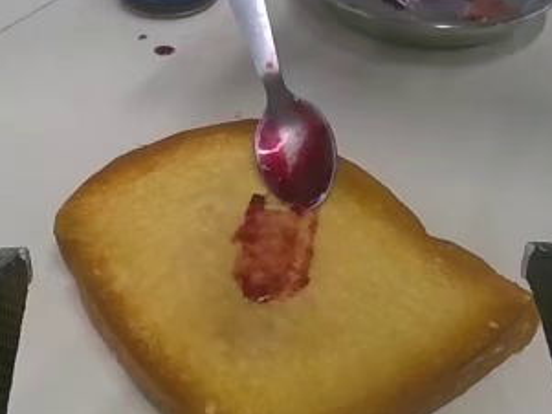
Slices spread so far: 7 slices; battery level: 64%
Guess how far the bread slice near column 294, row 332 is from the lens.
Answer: 212 millimeters
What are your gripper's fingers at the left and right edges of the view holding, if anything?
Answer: The fingers at the edges are apart and don't appear to be holding anything.
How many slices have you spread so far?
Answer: 7 slices
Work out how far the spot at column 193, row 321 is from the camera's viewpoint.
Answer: 213 millimeters
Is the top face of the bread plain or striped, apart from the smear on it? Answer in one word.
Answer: Plain
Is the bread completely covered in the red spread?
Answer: No, only a small patch.
